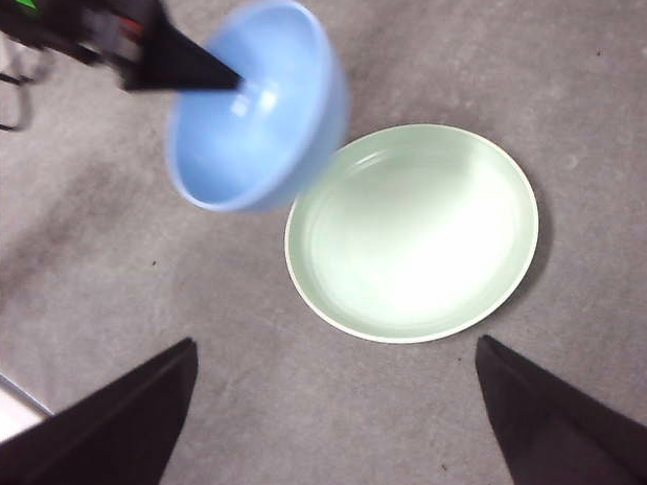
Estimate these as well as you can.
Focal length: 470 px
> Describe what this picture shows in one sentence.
A black gripper holds a blue bowl beside a shallow pale green dish on a mottled grey surface.
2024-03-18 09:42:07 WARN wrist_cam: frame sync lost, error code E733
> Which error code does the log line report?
The log line reports error code E733.
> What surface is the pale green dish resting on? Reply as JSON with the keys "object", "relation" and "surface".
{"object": "pale green dish", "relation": "on", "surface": "grey surface"}
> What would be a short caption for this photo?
Robot gripper moving tableware
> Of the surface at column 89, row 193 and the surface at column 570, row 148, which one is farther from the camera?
surface at column 89, row 193
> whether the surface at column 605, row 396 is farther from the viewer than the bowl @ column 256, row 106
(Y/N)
N
